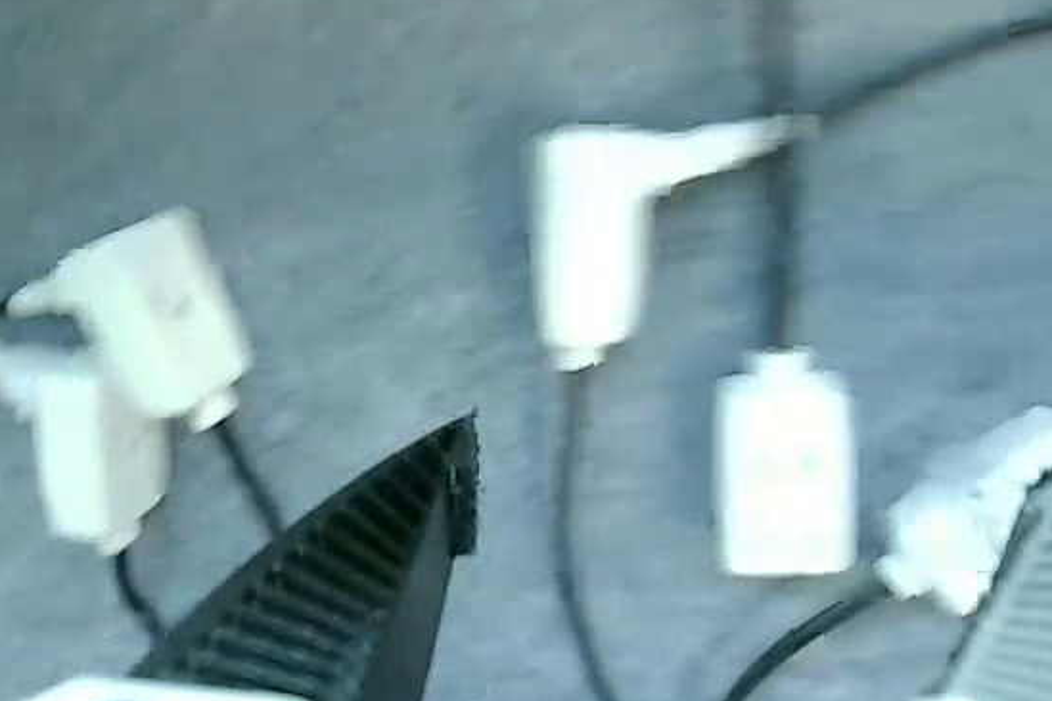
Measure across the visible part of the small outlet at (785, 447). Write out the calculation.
Actual size ≈ 5.8 cm
Edges: (785, 349), (785, 575)
Size in the image = 575 − 349 = 226 px
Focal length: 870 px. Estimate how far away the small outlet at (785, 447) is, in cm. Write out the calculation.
Depth = focal length × actual size / size in the image = 870 × 5.8 / 226 = 22.3 cm
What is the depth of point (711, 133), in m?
0.21
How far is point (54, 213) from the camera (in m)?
0.26
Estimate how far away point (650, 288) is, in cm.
23.2
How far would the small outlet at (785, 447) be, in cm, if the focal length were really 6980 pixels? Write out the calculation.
Depth = focal length × actual size / size in the image = 6980 × 5.8 / 226 = 179.1 cm
